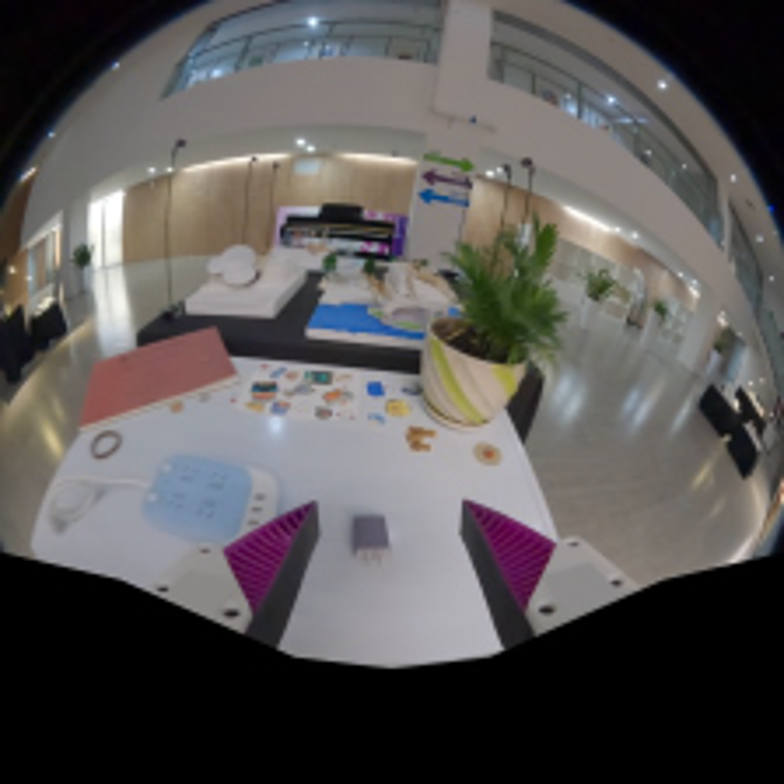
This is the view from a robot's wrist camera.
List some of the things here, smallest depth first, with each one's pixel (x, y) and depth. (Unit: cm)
light blue power strip: [194, 495]; 29.0 cm
potted green plant: [474, 362]; 42.6 cm
round wooden coaster: [491, 456]; 48.3 cm
sticker sheet: [274, 390]; 54.0 cm
sticker sheet: [386, 404]; 55.8 cm
potted green plant: [600, 285]; 390.8 cm

